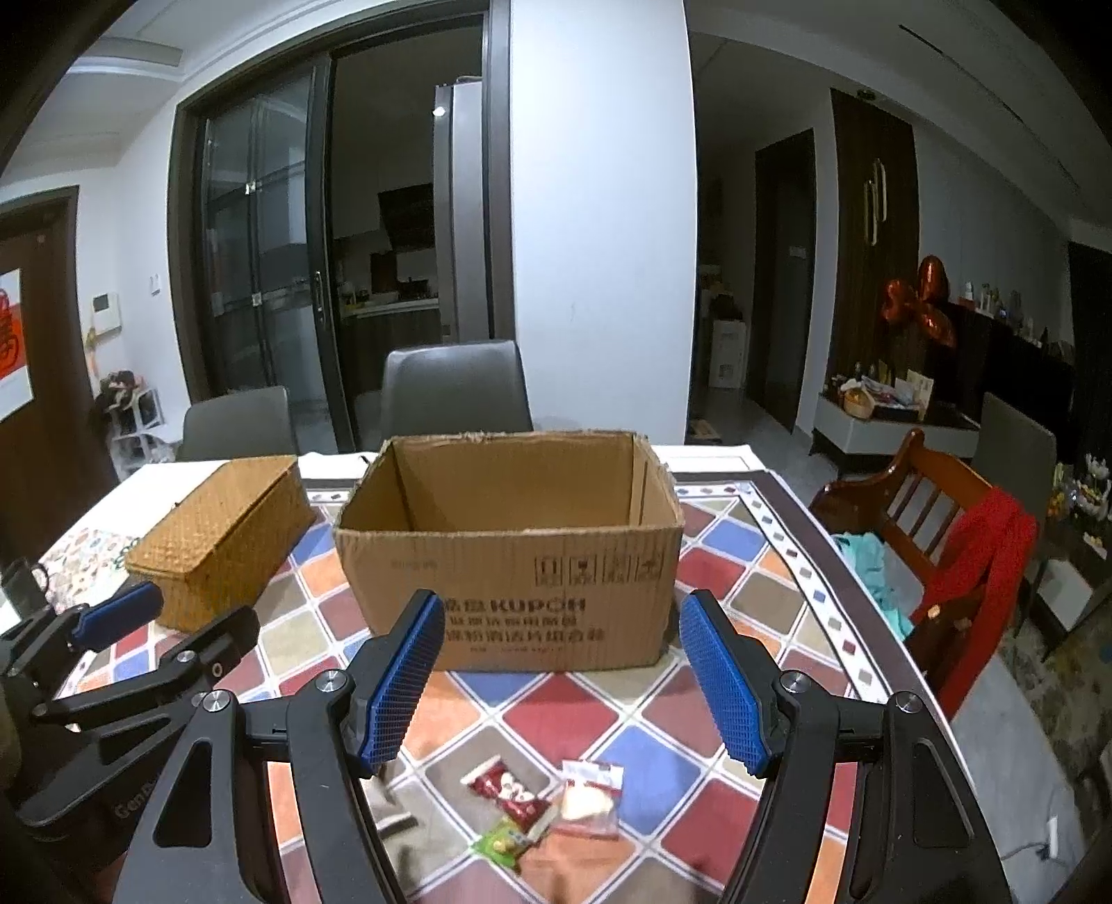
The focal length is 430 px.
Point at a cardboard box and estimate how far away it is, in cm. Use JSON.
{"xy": [546, 541], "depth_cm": 25.4}
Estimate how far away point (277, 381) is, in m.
1.53
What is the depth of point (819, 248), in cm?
197.5
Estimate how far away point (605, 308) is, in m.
1.31
